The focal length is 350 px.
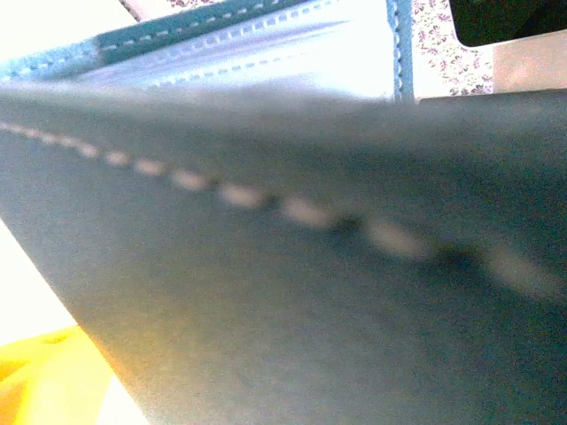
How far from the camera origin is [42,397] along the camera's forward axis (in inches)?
2.72

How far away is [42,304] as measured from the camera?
0.806 feet

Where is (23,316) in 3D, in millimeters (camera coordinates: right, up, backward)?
(-172, -68, -233)

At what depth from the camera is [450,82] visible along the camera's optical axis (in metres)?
0.57

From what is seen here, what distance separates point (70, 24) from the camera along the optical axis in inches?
17.51

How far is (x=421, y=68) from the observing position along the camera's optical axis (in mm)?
572

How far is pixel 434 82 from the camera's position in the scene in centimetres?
57.4

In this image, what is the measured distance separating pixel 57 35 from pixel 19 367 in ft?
1.56

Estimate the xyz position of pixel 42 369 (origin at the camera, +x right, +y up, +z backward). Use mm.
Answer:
(-47, -31, -69)

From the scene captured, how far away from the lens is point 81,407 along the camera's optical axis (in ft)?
0.27

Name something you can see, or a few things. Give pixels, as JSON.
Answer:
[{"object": "holder", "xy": [266, 292]}]

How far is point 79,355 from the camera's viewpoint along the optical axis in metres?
0.08
